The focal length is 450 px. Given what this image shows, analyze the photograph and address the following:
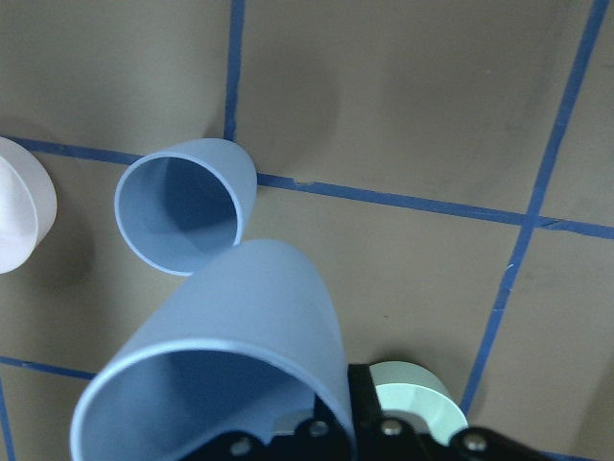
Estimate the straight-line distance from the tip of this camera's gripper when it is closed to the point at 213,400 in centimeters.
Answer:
5.8

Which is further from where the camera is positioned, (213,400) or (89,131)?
(89,131)

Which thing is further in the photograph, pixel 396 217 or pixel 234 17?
pixel 396 217

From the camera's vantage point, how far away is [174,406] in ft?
0.56

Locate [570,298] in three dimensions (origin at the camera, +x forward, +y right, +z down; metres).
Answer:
(0.369, 0.218, 0.055)

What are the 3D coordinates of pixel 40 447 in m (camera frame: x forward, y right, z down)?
(0.486, -0.294, 0.236)

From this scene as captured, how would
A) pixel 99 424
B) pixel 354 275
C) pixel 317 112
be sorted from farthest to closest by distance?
pixel 354 275 > pixel 317 112 > pixel 99 424

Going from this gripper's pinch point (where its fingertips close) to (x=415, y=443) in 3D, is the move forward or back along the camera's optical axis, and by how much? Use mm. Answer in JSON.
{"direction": "back", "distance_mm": 53}

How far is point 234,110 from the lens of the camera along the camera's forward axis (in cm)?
33.8

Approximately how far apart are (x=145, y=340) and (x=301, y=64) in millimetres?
251

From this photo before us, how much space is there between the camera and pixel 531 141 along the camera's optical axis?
0.33 metres

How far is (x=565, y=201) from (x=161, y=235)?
299 mm

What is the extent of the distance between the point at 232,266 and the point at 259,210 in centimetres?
19.9

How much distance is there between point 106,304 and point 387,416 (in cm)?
36.2

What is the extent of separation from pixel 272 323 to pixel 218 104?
0.807ft

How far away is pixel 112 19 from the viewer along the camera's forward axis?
32.3 centimetres

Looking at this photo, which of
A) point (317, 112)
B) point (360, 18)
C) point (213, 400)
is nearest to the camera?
point (213, 400)

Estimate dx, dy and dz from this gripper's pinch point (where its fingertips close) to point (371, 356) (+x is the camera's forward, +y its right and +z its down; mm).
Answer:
(249, 46, 57)

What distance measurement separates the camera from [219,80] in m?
0.33

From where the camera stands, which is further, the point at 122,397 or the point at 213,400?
the point at 213,400

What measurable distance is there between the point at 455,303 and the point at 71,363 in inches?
14.75

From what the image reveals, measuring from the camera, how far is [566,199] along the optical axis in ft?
1.11

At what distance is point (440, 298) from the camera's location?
380 millimetres

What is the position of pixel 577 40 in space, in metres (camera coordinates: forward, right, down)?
(0.297, 0.180, -0.128)

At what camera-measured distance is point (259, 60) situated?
1.057ft

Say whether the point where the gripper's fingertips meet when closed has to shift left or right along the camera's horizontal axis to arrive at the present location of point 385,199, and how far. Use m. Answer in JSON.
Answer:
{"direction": "right", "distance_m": 0.048}

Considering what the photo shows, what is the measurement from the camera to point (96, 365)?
443mm
